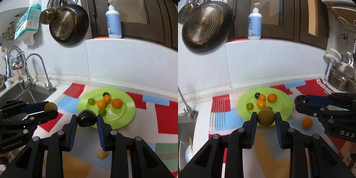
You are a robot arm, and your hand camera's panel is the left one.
(1) I'm wondering how far the curved faucet at 43,65 is from the dark plum at 87,120. Give it in inches. Just the number.
Solution: 16.3
(2) I'm wondering how far the steel sink at 31,94 is from the yellowish fruit at 102,154. Give it in inches. Just the number.
Solution: 23.2
(3) I'm wondering how far the spot at 108,86 is from the spot at 94,114. Give it in inches. Just the number.
Solution: 11.6
(4) I'm wondering how far the spot at 112,143 is from the spot at 134,130. Give it in inches. Just the number.
Solution: 8.3
(5) I'm wondering how far the spot at 76,34 is from the spot at 54,44. Give it in inches. Just the number.
Solution: 7.3
